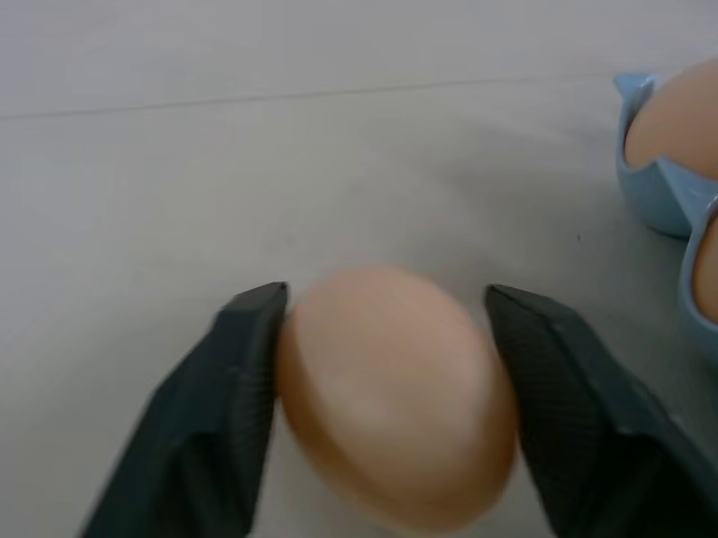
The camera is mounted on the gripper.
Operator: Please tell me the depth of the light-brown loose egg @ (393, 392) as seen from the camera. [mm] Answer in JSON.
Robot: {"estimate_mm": 70}
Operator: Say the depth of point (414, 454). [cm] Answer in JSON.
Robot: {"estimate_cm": 6.8}
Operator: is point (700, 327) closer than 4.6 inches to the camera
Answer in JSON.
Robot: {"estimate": true}
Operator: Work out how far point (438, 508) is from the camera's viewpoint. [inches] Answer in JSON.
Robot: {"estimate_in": 2.7}
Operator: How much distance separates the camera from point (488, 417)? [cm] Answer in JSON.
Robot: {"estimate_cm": 7.2}
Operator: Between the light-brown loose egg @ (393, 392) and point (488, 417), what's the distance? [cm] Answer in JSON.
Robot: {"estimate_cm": 1.7}
